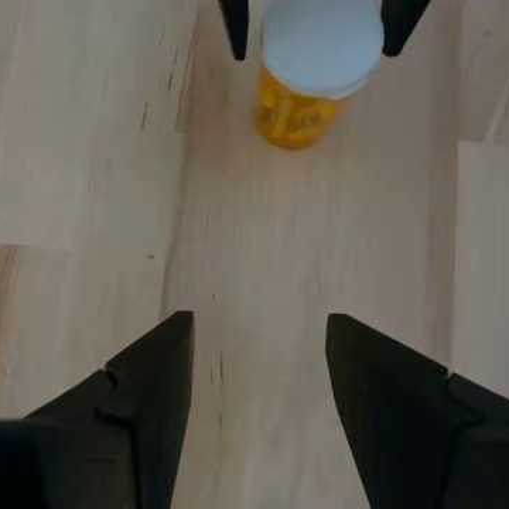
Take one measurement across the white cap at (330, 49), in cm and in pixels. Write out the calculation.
Physical size: about 4.3 cm
Edge pixels: (263, 49), (381, 49)
Size in pixels = 381 - 263 = 118 px
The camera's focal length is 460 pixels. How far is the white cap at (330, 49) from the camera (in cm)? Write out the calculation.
Distance from the camera = focal length * physical size / size in pixels = 460 * 4.3 / 118 = 16.8 cm
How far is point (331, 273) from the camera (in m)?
0.219
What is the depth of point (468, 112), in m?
0.235
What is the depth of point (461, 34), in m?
0.242
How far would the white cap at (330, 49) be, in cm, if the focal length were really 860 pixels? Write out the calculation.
Distance from the camera = focal length * physical size / size in pixels = 860 * 4.3 / 118 = 31.3 cm
